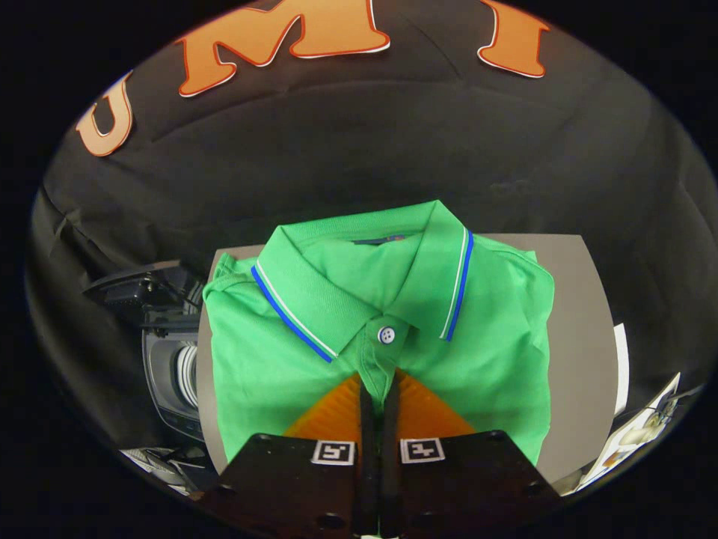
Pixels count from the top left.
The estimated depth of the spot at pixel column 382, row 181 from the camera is 0.573m.
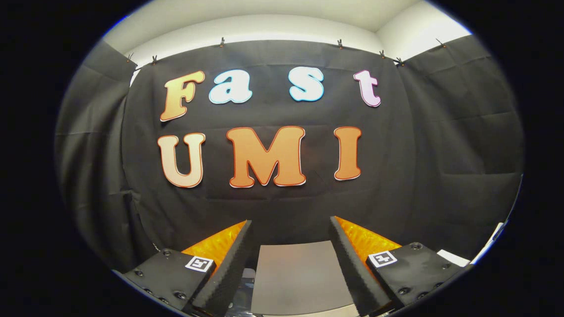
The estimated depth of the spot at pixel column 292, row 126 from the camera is 0.721m.
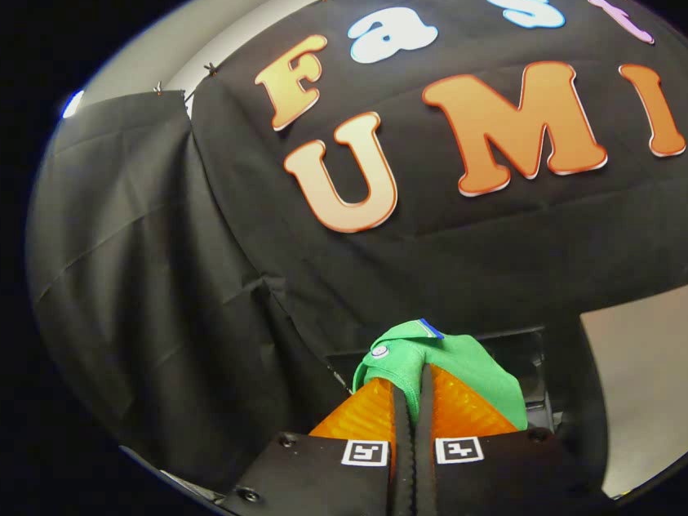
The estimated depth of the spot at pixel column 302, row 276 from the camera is 0.857m.
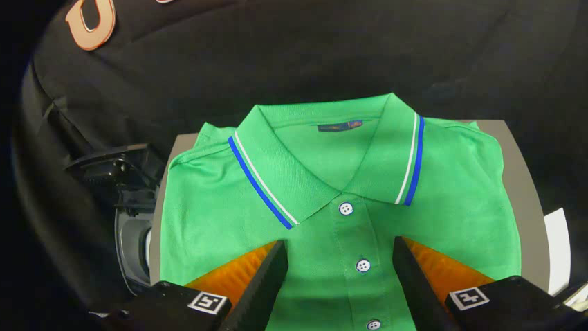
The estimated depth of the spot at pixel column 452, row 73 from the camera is 0.478m.
